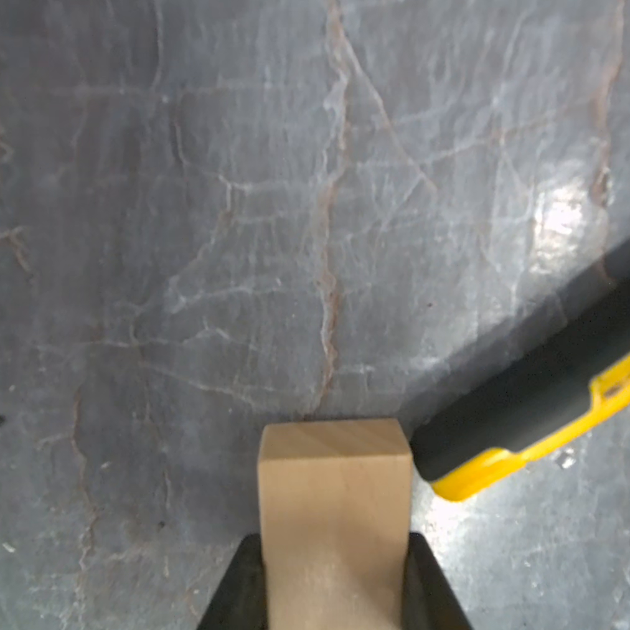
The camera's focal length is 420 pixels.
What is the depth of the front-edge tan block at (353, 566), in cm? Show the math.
Actual size ≈ 2.8 cm
Edges: (265, 566), (403, 566)
Size in the image = 403 − 265 = 138 px
Depth = focal length × actual size ÷ size in the image = 420 × 2.8 ÷ 138 = 8.5 cm
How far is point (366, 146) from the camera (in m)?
0.079
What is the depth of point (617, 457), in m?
0.096
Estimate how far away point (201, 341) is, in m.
0.091
